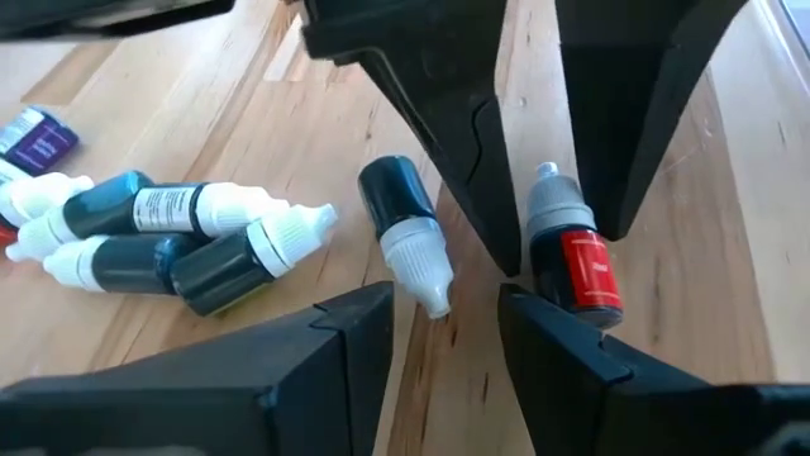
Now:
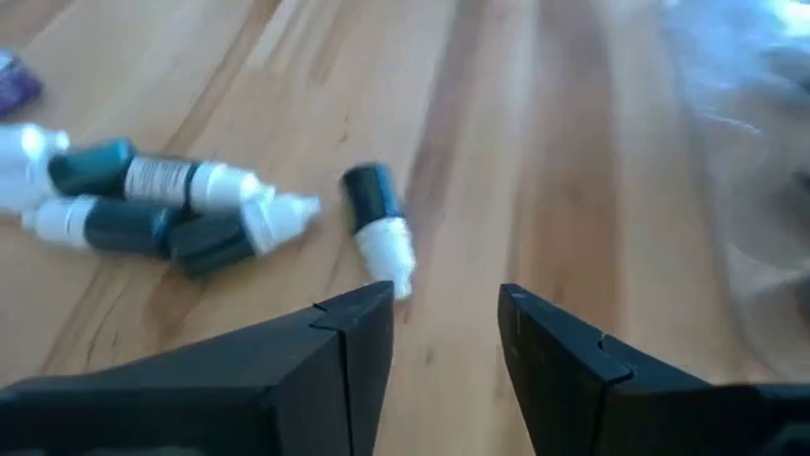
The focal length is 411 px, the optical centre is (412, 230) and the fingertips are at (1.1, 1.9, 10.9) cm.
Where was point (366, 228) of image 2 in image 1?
[388, 234]
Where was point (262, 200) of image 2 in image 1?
[271, 216]
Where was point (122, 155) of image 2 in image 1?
[131, 188]
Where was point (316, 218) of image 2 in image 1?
[335, 230]
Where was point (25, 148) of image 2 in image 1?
[47, 196]
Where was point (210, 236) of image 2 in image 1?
[212, 264]
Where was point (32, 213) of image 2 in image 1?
[48, 260]
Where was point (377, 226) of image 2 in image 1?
[400, 229]
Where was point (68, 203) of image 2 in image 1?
[80, 245]
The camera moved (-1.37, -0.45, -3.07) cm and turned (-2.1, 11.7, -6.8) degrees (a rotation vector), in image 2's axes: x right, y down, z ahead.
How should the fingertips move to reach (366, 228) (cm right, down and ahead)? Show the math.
In image 1: (388, 234)
Lens distortion: small
With the camera's turn undone = (388, 234) rotated by (2.1, -11.7, 6.8) degrees = (302, 211)
Parallax in x = 302 - 366 = -64 px
Pixels from centre = 302 - 412 = -110 px
Depth = (focal length × move right - pixels from centre × move ahead) / parallax = (411 × (-1.37) - (-110) × (-3.07)) / (-64) = (-563.07 - 337.7) / (-64) = -900.77 / (-64) = 14.1 cm
Right of the camera = (x - centre x) × depth / focal length = (366 - 412) × 14.1 / 411 = -1.6 cm
Down from the camera = (y - centre y) × depth / focal length = (228 - 230) × 14.1 / 411 = -0.1 cm
From the fingertips = (right, down, depth) - fingertips = (-1.6, -0.1, 14.1) - (1.1, 1.9, 10.9) = (-2.7, -2.0, 3.2) cm
Between the fingers? no
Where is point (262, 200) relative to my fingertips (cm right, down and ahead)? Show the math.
In image 1: (271, 216)
Lens distortion: small
With the camera's turn undone = (271, 216) rotated by (2.1, -11.7, 6.8) degrees = (172, 175)
Parallax in x = 172 - 262 = -90 px
Pixels from centre = 172 - 412 = -240 px
Depth = (focal length × move right - pixels from centre × move ahead) / parallax = (411 × (-1.37) - (-240) × (-3.07)) / (-90) = (-563.07 - 736.8) / (-90) = -1299.87 / (-90) = 14.4 cm
Right of the camera = (x - centre x) × depth / focal length = (262 - 412) × 14.4 / 411 = -5.3 cm
Down from the camera = (y - centre y) × depth / focal length = (200 - 230) × 14.4 / 411 = -1.1 cm
From the fingertips = (right, down, depth) - fingertips = (-5.3, -1.1, 14.4) - (1.1, 1.9, 10.9) = (-6.4, -3.0, 3.5) cm
Between the fingers? no
